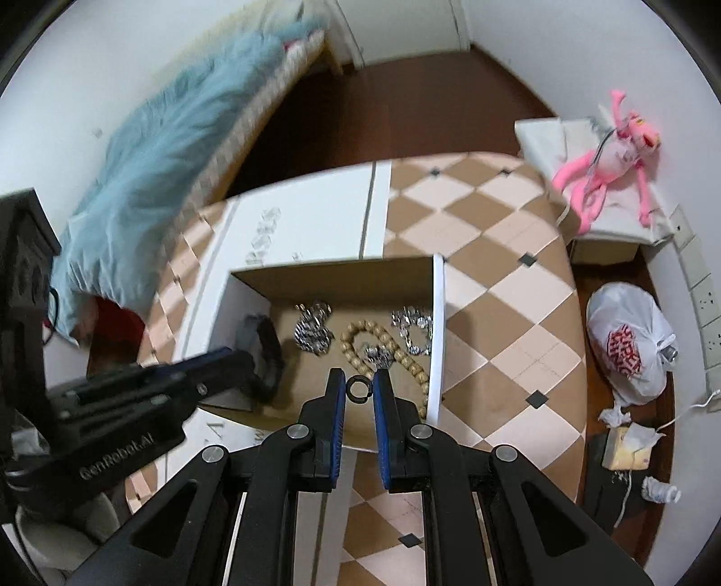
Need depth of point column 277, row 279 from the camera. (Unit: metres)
0.229 m from the camera.
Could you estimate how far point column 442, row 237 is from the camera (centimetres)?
25.1 cm, roughly.
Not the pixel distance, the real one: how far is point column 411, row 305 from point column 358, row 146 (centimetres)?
That's roughly 110.5 cm.
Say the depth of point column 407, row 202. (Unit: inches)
That's 11.1 in.
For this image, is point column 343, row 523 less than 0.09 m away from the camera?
no
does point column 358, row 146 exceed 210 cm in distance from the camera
no
